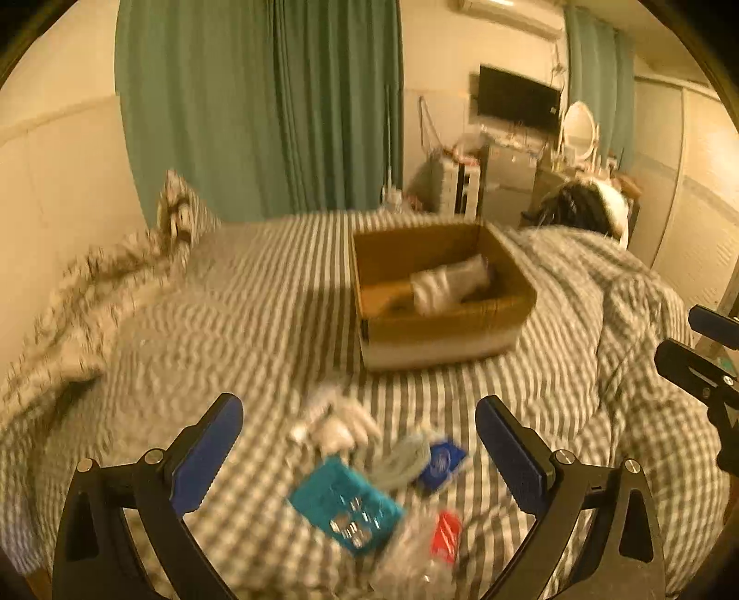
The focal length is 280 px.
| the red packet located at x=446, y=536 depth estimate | 0.173 m |
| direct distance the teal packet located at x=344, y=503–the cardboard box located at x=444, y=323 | 0.211 m |
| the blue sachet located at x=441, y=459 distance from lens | 0.253 m |
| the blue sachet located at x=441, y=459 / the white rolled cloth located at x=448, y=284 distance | 0.237 m |
